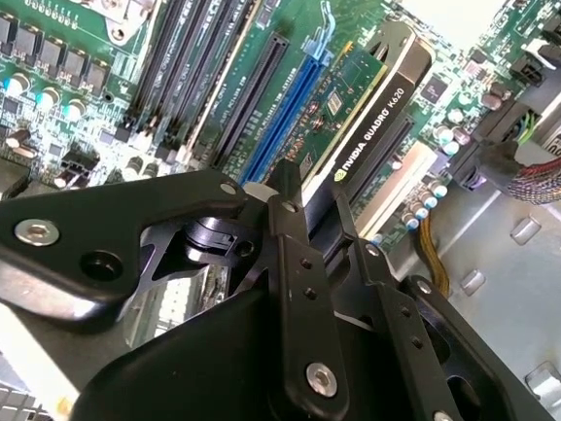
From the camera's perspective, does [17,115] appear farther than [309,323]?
Yes

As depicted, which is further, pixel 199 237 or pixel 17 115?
pixel 17 115

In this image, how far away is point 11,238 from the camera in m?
0.06

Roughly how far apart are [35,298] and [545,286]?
19.4cm

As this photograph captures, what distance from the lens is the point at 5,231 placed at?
64 mm

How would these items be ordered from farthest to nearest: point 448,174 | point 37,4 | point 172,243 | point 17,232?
point 448,174 → point 37,4 → point 172,243 → point 17,232

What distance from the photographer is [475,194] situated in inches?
8.82

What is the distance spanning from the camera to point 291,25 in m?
0.18

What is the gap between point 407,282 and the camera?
119 millimetres

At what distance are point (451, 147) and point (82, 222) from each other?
201 millimetres

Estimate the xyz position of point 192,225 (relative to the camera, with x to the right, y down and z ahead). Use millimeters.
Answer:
(-23, 4, 103)

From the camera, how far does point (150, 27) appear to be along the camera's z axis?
179 millimetres

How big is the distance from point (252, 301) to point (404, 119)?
0.526ft

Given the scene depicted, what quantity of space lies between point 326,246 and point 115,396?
95mm

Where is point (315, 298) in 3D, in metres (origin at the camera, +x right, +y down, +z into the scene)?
(0.007, 0.019, 0.082)

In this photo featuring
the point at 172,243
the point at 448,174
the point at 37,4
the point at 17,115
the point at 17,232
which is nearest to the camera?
the point at 17,232

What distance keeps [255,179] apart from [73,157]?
98 millimetres

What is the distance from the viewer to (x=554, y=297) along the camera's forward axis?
0.17 m

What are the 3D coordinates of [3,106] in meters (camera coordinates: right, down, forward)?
(-0.139, -0.052, 0.194)

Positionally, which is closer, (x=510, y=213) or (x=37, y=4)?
(x=37, y=4)

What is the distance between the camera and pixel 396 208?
0.800 feet

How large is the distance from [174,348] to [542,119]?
0.22 meters

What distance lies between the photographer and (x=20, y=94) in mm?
192
